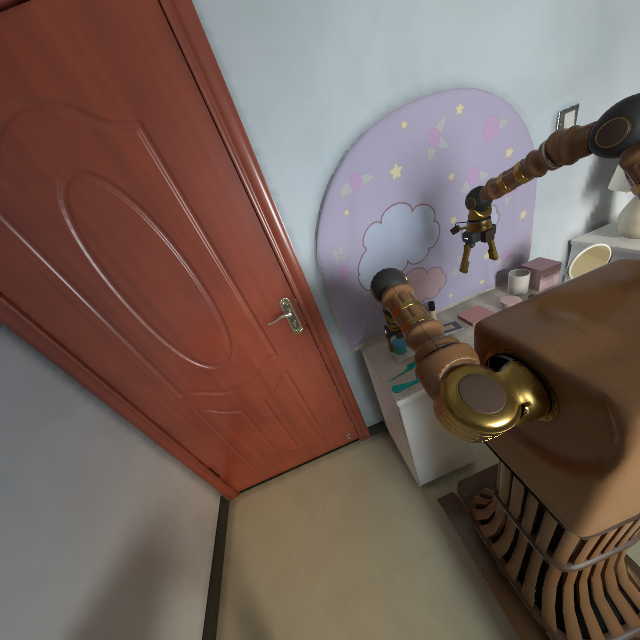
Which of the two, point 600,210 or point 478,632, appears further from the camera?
point 600,210

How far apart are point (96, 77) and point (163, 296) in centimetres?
60.0

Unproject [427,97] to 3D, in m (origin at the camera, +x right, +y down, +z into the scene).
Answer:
(0.343, -0.710, 0.754)

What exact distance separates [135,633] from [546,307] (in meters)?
1.533

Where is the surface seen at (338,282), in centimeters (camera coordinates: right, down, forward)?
(7.6, -15.5, 97.6)

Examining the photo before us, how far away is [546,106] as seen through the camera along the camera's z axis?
0.872 metres

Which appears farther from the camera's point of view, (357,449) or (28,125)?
(357,449)

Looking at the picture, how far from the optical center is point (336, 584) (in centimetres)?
106.3

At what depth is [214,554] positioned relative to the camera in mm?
1237

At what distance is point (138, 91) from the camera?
0.631 metres

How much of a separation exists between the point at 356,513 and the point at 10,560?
1248mm

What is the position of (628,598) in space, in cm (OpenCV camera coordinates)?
(87.7, 79.1, 67.1)

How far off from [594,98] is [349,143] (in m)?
0.982

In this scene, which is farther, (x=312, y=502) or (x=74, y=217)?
(x=312, y=502)

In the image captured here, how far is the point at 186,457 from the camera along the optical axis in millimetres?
1274

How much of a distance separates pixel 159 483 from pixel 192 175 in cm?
133.1

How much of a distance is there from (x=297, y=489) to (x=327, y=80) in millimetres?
1908

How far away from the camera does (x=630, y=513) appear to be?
378 mm

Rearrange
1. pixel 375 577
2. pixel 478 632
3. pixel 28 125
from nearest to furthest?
pixel 28 125, pixel 478 632, pixel 375 577

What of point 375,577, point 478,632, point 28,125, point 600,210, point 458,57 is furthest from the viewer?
point 600,210

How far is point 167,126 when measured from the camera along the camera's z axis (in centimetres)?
67.4

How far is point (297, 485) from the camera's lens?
4.803 ft

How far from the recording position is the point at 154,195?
0.739 m
